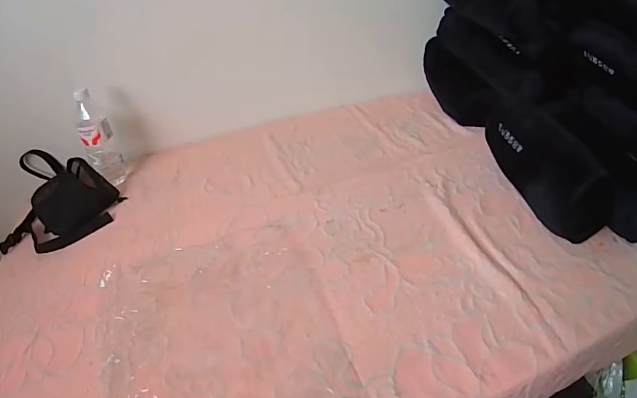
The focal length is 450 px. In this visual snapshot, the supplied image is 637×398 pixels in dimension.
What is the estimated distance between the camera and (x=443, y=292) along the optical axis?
57.3cm

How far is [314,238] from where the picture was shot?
68.5cm

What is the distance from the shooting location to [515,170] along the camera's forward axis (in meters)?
0.710

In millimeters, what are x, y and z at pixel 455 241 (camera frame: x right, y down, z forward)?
(206, 59, 647)

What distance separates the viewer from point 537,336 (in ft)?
1.624

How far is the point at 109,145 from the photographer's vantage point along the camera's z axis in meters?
0.861

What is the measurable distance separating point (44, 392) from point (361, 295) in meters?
0.444

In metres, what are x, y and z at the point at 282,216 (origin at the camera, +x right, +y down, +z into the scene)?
(-0.059, 0.030, 0.737)

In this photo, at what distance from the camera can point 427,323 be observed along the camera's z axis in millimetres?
536

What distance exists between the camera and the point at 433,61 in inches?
39.97

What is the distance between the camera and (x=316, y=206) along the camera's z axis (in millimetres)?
756

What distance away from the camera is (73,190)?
82.4 centimetres

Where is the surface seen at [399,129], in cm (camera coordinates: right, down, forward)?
(17.7, -15.0, 95.3)
